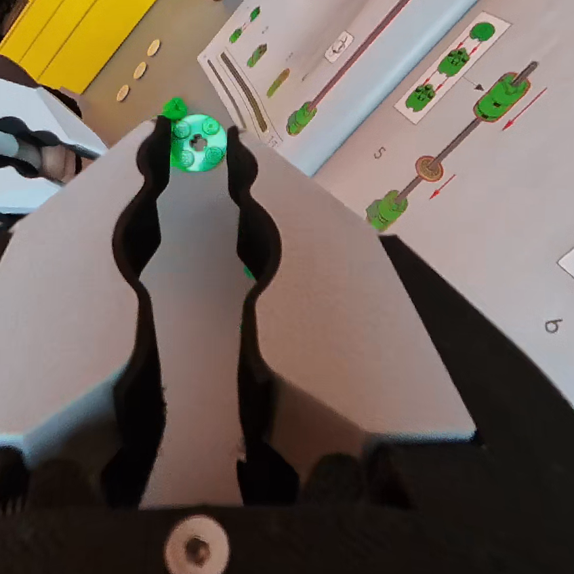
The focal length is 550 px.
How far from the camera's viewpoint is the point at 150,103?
425 millimetres

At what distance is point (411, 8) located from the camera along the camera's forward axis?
0.23 m

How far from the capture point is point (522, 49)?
205 mm

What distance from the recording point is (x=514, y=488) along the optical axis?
69 millimetres

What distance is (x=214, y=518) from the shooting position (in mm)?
59

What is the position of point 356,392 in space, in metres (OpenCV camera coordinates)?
(0.008, 0.012, 0.075)

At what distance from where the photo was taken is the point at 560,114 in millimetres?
192

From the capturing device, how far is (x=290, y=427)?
0.253ft

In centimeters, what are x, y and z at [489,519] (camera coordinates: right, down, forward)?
(1.9, 2.2, 6.6)

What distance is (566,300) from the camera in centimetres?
17.8

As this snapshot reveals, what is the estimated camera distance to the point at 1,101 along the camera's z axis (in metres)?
0.26

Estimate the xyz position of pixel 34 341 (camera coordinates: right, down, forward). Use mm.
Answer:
(-35, 7, 74)
